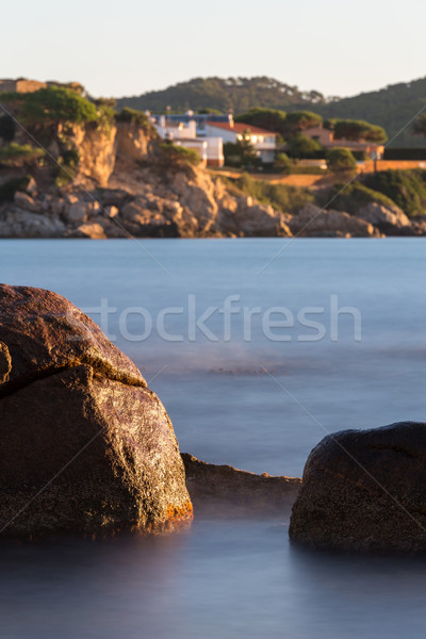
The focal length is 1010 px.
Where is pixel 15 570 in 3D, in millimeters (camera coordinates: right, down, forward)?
(-1424, 1807, 7266)

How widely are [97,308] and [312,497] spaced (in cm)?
3361

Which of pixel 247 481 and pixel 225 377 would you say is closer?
pixel 247 481

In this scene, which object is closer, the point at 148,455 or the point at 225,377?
the point at 148,455

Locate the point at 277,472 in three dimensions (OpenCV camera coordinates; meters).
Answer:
(0.72, 1.70, 11.20)

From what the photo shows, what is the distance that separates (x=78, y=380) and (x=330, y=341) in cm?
2032

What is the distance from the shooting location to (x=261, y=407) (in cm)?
1570

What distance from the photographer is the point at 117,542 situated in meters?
7.63

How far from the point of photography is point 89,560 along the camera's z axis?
7.43 metres

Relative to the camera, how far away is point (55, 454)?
24.8 ft

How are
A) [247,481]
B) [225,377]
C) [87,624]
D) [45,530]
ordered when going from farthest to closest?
1. [225,377]
2. [247,481]
3. [45,530]
4. [87,624]

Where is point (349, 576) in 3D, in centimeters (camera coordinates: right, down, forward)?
(96, 181, 710)

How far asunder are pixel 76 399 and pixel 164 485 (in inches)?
40.8

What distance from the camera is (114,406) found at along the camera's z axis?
25.4 ft

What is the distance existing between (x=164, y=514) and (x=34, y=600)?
1453 millimetres

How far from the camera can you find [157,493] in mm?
7883

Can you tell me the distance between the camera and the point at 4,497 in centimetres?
756

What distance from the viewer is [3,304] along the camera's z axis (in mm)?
7777

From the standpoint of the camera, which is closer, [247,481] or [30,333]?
[30,333]

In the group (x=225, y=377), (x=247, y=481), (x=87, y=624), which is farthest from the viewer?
(x=225, y=377)

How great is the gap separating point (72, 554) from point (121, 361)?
5.18 feet

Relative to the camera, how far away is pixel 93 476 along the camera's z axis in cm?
754

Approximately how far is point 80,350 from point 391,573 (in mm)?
2810
